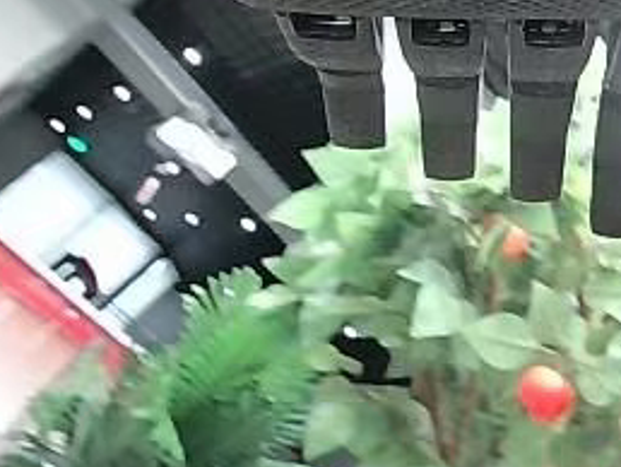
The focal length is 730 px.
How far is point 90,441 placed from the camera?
4.239 feet

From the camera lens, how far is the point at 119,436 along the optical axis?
4.080 feet

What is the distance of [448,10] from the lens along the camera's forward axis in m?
0.078

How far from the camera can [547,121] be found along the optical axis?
13.6cm

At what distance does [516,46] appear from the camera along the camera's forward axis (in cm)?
11.1
